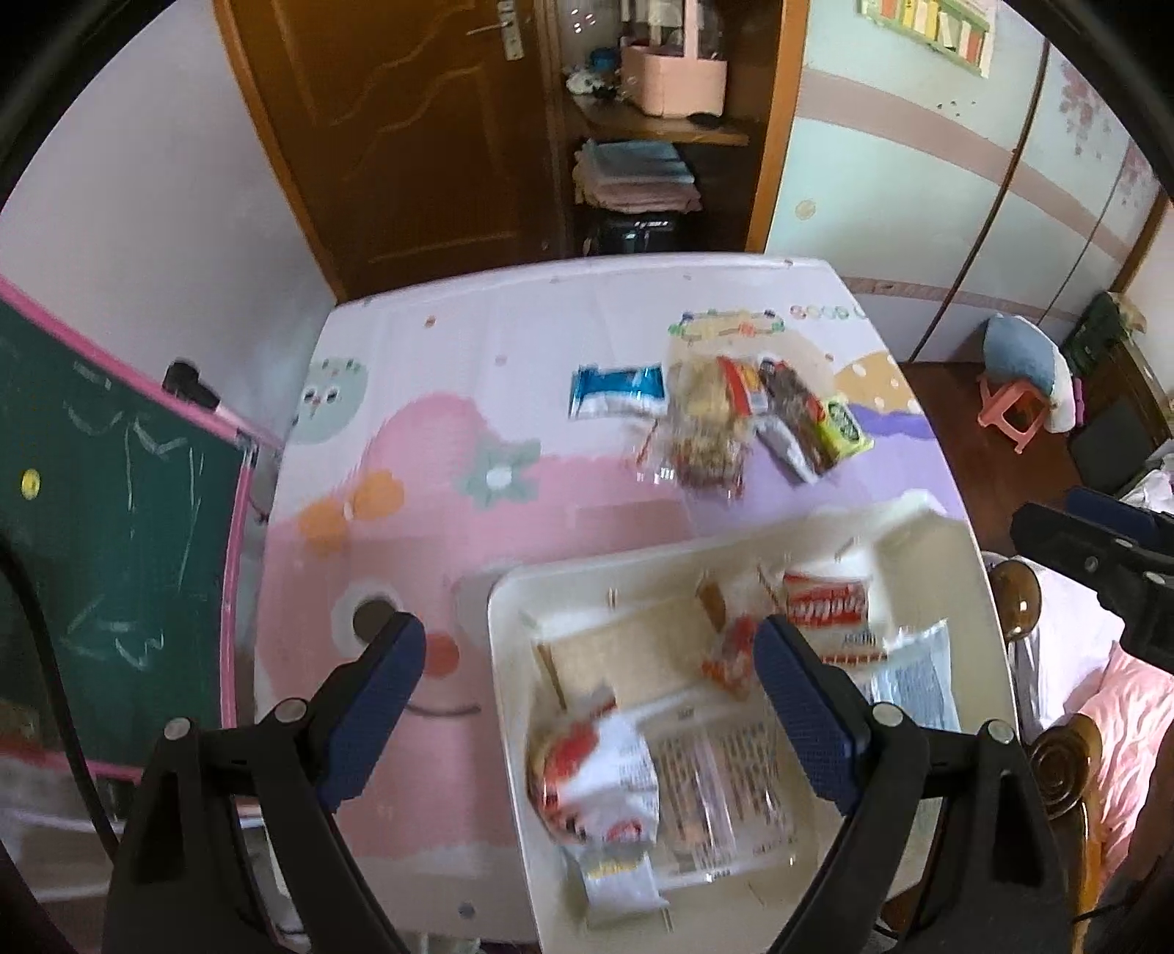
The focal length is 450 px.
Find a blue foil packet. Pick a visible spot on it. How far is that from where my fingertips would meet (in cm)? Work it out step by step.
Where the fingertips would meet: pixel (583, 616), depth ≈ 13.1 cm
Blue foil packet: pixel (621, 392), depth ≈ 36.4 cm
Forward = object depth - fingertip depth = 36.4 - 13.1 = 23.3 cm
Right of the fingertips ≈ 3.1 cm
Down from the fingertips ≈ -12.2 cm
Straight-line distance = √(forward² + right² + down²) = √(23.3² + 3.1² + (-12.2)²) = 26.5 cm
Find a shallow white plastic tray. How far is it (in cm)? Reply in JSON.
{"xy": [919, 558], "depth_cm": 27.3}
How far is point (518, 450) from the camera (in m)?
0.369
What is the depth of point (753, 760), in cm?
21.3
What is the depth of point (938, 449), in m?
0.348
